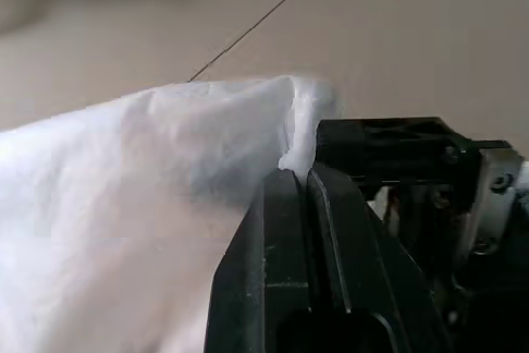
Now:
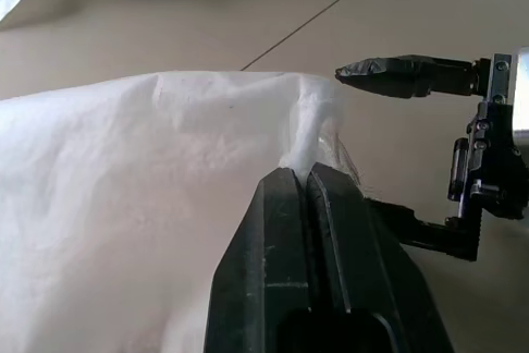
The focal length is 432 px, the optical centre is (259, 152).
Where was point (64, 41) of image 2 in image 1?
[28, 51]
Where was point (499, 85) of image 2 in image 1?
moved
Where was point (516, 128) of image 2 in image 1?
moved
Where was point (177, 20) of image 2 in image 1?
[142, 18]
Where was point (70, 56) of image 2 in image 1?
[35, 64]
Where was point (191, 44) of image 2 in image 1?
[157, 41]
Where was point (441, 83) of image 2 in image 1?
moved
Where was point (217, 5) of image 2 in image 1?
[181, 0]
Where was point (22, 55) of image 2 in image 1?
out of view
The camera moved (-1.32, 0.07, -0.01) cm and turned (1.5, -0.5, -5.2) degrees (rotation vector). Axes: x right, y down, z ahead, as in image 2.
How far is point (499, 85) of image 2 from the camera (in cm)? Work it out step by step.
Same point in image 1: it moved, so can't triangulate
Estimated depth ≈ 19.4 cm
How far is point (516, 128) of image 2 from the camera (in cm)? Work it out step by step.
Same point in image 1: it moved, so can't triangulate
Estimated depth ≈ 15.6 cm
